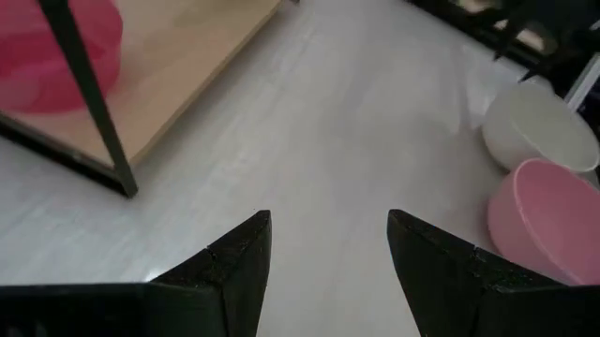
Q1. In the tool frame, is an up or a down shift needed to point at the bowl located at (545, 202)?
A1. down

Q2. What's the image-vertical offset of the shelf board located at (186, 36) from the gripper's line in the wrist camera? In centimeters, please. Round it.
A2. 8 up

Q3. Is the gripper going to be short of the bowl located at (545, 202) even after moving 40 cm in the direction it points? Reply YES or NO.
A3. NO

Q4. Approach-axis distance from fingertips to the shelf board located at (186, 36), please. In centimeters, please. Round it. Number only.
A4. 24

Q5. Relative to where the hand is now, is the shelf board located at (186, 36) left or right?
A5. left

